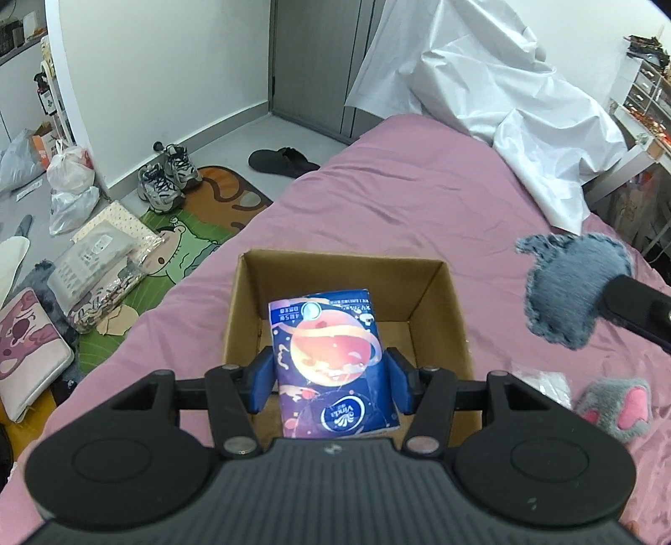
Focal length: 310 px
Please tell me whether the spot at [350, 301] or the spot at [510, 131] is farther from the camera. spot at [510, 131]
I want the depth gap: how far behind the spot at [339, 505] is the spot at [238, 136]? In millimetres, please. 1231
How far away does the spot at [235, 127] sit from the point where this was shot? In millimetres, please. 1300
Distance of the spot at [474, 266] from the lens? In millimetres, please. 343
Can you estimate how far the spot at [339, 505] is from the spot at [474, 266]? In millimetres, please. 348
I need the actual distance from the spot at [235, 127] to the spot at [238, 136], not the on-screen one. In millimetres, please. 79
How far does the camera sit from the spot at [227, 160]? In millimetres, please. 1157
